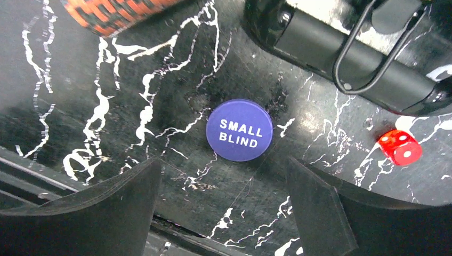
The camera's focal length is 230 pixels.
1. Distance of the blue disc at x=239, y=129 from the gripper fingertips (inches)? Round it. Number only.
1
